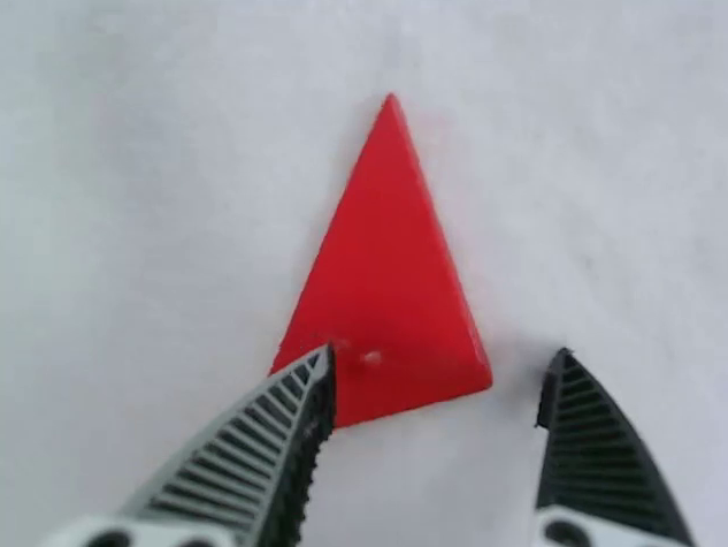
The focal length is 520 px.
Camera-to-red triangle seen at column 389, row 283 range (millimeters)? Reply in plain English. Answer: 118 mm from the camera.
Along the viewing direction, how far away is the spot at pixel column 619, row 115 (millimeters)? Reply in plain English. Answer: About 104 mm.
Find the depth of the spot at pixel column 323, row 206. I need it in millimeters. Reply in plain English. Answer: It's roughly 123 mm from the lens.
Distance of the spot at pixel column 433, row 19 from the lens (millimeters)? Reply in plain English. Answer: Depth: 110 mm.
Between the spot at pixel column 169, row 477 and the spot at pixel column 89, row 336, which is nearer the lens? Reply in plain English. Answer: The spot at pixel column 169, row 477 is closer to the camera.
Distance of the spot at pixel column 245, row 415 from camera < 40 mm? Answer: No
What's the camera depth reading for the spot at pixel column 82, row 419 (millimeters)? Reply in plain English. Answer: It's roughly 156 mm from the lens.
